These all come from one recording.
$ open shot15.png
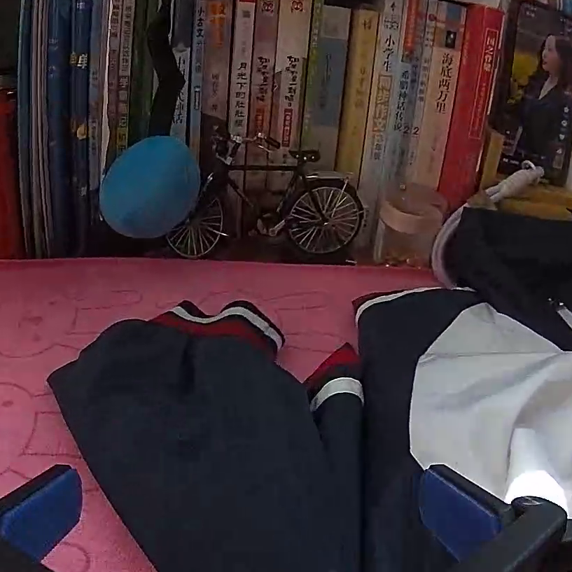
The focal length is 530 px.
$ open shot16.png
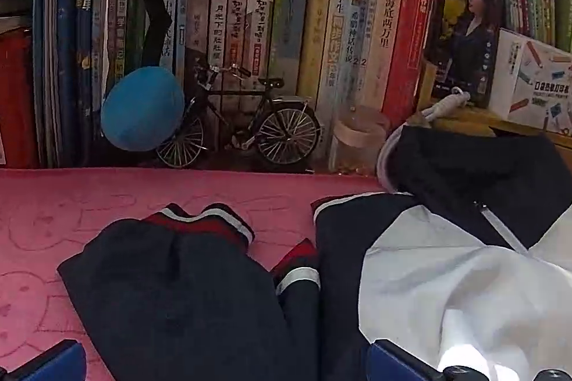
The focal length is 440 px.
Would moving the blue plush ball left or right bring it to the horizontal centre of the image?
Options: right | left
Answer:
right
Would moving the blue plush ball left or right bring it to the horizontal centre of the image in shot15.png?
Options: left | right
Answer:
right
